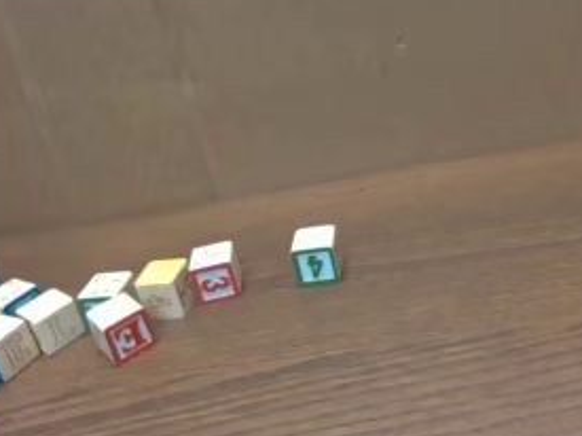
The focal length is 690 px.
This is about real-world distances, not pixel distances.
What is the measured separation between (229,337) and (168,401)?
61 millimetres

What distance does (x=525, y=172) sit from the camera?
565mm

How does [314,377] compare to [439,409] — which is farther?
[314,377]

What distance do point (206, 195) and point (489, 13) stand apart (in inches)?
12.05

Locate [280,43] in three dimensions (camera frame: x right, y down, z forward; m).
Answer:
(-0.008, -0.150, 0.585)

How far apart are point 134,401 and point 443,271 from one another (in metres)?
0.21

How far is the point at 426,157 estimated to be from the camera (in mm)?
623

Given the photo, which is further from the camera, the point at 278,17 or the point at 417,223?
the point at 278,17

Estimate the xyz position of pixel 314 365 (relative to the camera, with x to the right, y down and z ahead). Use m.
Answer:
(0.015, 0.086, 0.409)

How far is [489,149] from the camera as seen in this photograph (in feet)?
2.01

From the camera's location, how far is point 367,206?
576 millimetres

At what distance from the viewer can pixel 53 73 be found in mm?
617

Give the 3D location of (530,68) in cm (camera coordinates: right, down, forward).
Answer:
(20.7, -12.9, 57.5)

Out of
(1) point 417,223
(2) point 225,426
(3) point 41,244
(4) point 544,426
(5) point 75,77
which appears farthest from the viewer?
(3) point 41,244

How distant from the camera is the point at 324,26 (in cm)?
57.4

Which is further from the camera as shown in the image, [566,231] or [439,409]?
[566,231]

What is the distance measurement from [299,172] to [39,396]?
11.74 inches

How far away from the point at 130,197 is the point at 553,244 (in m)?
0.40

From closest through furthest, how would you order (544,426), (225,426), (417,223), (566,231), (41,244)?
1. (544,426)
2. (225,426)
3. (566,231)
4. (417,223)
5. (41,244)

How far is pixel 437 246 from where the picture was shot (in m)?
0.49

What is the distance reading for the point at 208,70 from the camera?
0.60 meters

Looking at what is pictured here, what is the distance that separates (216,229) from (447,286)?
0.23 m

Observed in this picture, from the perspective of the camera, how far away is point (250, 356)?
17.02 inches
